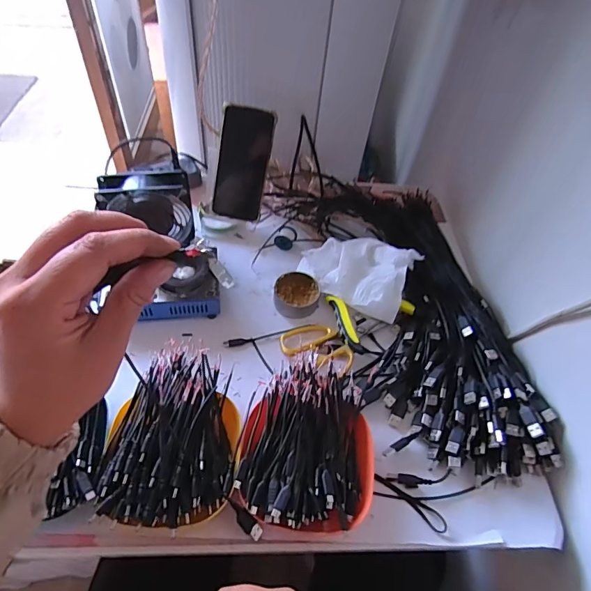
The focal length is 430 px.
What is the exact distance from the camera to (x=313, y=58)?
62.8cm

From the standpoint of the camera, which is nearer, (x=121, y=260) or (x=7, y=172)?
(x=121, y=260)

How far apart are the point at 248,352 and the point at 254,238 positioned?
20.9 cm

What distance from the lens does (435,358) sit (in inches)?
20.69

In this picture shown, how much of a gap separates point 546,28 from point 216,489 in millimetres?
635

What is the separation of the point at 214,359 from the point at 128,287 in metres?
0.28

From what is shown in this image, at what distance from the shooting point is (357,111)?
0.74 m

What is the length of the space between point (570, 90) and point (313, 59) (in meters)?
0.34

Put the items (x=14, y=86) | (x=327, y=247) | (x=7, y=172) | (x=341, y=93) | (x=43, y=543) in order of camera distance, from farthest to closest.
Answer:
(x=14, y=86)
(x=7, y=172)
(x=341, y=93)
(x=327, y=247)
(x=43, y=543)

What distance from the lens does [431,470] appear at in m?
0.47

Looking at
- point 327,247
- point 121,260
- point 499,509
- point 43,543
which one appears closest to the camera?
point 121,260

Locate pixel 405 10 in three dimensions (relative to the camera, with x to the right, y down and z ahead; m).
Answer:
(0.258, -0.670, 1.013)

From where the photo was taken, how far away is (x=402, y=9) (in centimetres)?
102.0

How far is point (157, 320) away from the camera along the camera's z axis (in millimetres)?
559

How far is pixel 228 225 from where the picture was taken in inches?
26.93

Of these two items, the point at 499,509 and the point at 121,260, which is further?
the point at 499,509

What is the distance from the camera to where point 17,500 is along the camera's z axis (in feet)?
0.75

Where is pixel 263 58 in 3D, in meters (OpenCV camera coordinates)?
(-0.047, -0.349, 0.634)

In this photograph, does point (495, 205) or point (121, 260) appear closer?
point (121, 260)

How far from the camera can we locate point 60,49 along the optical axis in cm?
198.9

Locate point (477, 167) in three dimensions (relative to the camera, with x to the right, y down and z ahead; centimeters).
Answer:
(27.9, -19.7, 66.2)

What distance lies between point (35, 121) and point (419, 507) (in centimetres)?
188.6

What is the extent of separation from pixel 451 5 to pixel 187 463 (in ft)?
2.83
